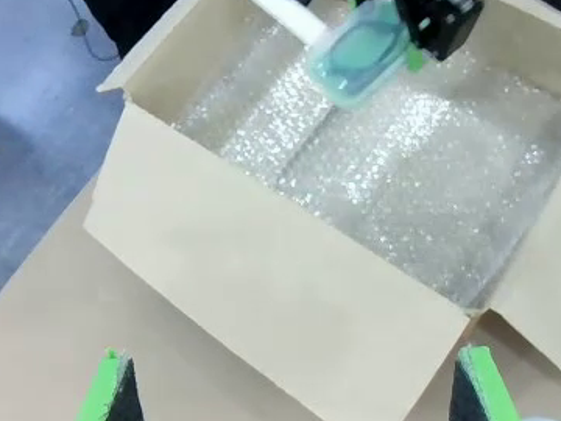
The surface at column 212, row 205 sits 17.4 in from the camera.
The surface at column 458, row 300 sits 17.8 in from the camera.
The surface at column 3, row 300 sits 21.3 in from the camera.
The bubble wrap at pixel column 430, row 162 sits 19.9 in from the camera.
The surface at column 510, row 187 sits 18.9 in from the camera.
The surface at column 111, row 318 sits 20.1 in from the camera.
